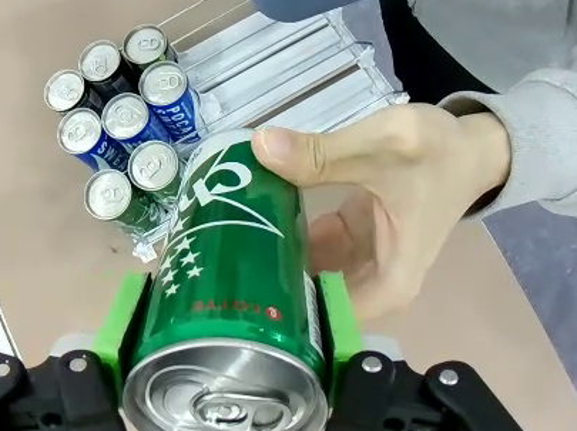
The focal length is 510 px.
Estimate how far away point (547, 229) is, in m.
1.37
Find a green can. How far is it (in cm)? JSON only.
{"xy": [111, 198], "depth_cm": 50.1}
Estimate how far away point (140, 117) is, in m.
0.52
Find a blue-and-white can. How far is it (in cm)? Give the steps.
Location: (164, 88)
Endpoints: (155, 114), (194, 92)
Span in the image = sqrt((194 - 155)^2 + (114 - 92)^2) = 45 px
Physical span ≈ 4.7 cm
Depth = focal length * physical span / span in the image = 510 * 4.7 / 45 = 53.3 cm
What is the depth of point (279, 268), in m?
0.12
